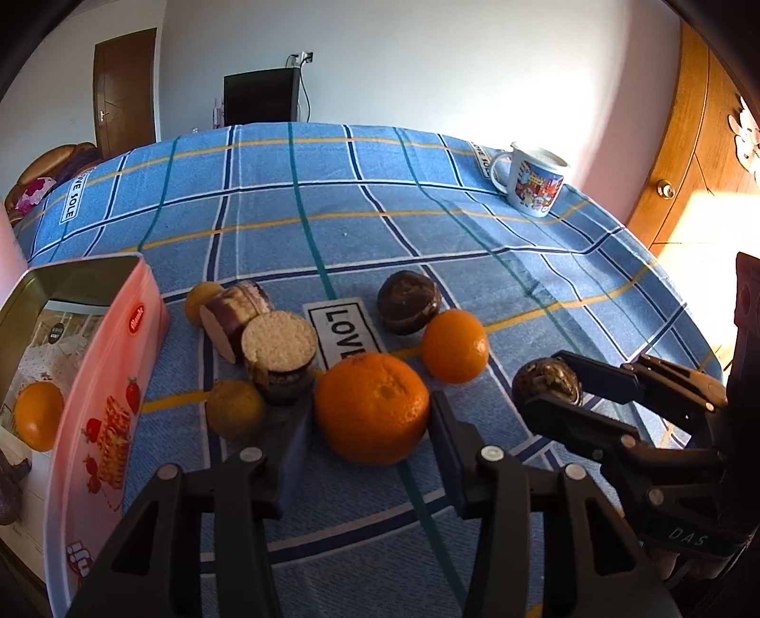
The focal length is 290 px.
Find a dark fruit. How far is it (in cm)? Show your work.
Position in the image: (407, 297)
Endpoints: (383, 325), (429, 278)
Apparent size = √((429 - 383)² + (325 - 278)²) = 66 px
Physical size ≈ 3.8 cm
Depth = focal length · physical size / apparent size = 290 · 3.8 / 66 = 16.7 cm
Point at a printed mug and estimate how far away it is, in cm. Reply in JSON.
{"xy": [536, 170], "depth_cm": 31.1}
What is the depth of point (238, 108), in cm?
132.4
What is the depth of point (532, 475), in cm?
6.7
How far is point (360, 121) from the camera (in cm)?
118.2
